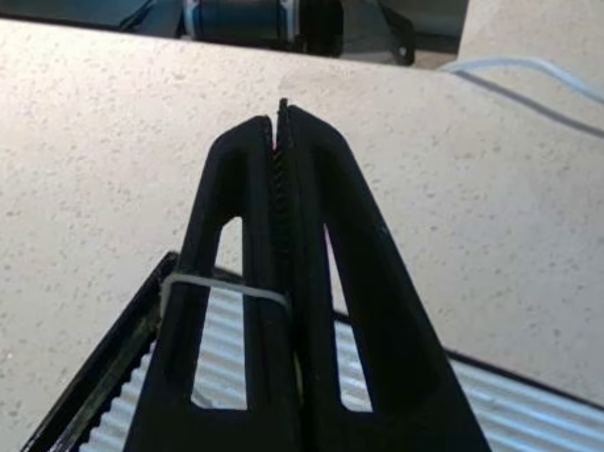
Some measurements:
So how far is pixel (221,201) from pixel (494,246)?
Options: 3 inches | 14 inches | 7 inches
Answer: 14 inches
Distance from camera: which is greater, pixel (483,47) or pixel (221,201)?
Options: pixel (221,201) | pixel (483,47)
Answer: pixel (483,47)
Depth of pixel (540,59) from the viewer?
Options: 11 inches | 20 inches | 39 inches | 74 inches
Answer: 20 inches
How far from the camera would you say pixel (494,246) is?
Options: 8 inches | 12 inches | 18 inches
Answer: 18 inches
